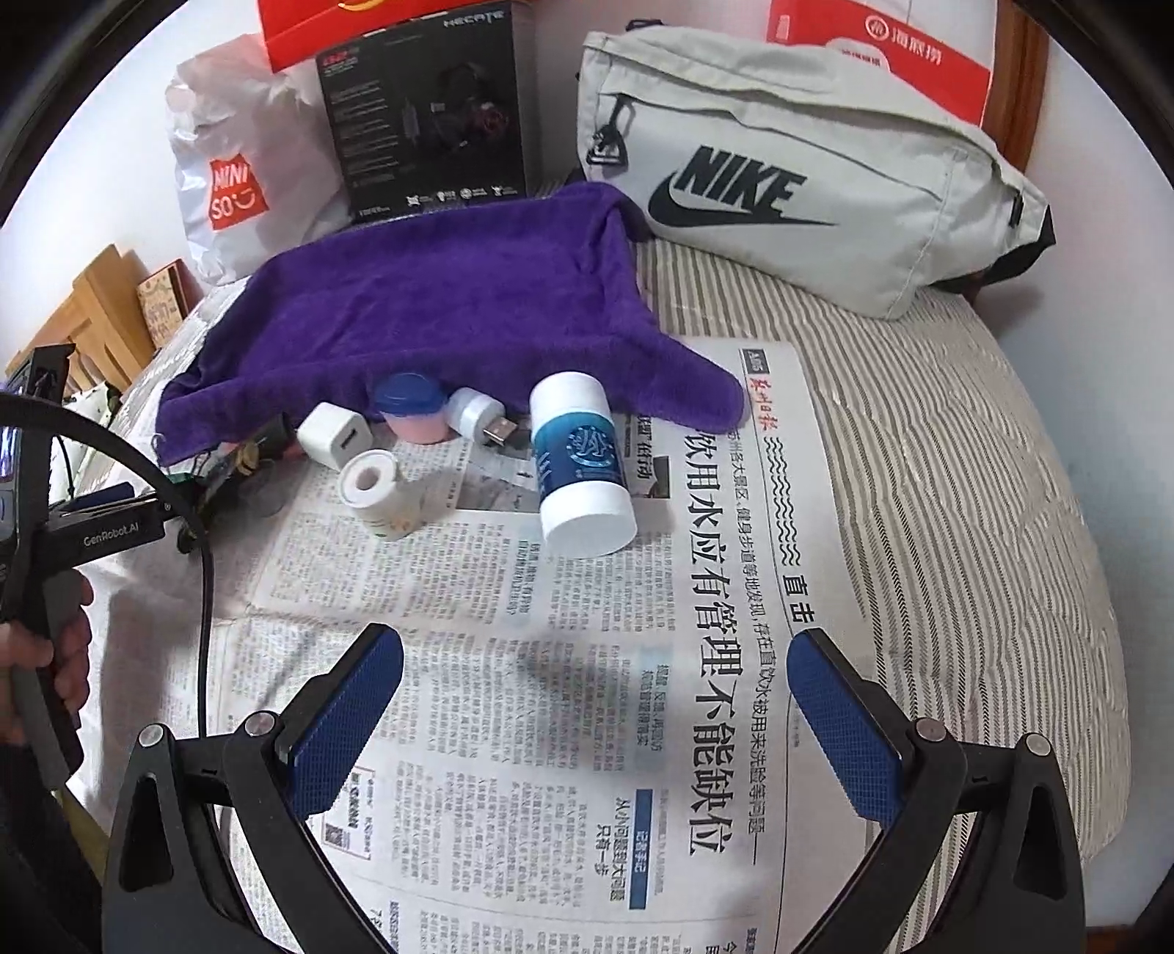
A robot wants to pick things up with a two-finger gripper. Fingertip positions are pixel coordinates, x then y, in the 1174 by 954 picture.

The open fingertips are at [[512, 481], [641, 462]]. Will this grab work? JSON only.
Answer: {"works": true}

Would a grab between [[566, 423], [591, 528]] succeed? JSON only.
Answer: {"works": false, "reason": "too_narrow"}

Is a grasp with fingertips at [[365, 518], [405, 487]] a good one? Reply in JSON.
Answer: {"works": false, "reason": "too_narrow"}

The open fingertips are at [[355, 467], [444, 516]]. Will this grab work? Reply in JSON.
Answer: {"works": true}

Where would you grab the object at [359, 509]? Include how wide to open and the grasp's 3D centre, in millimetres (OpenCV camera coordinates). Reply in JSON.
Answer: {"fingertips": [[343, 536], [429, 469]], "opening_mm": 51, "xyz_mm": [-96, 2, 190]}

